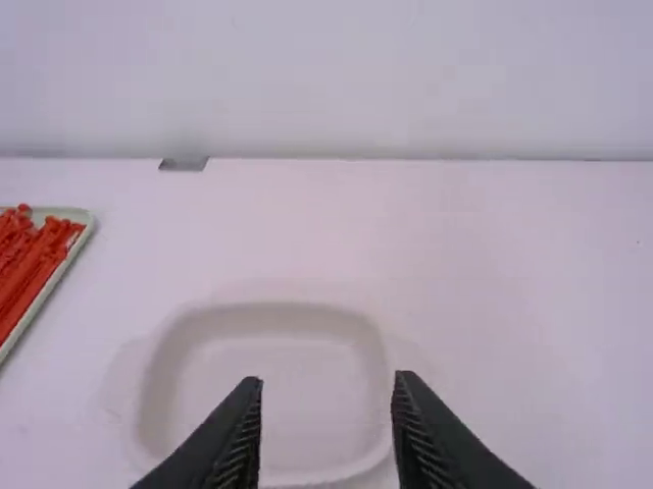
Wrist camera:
pixel (x=90, y=355) vs pixel (x=40, y=167) closest: pixel (x=90, y=355)
camera range to pixel (x=601, y=438): 29.6 cm
front-most of pixel (x=59, y=410), pixel (x=480, y=232): pixel (x=59, y=410)
pixel (x=251, y=170) vs pixel (x=617, y=255) nearer: pixel (x=617, y=255)
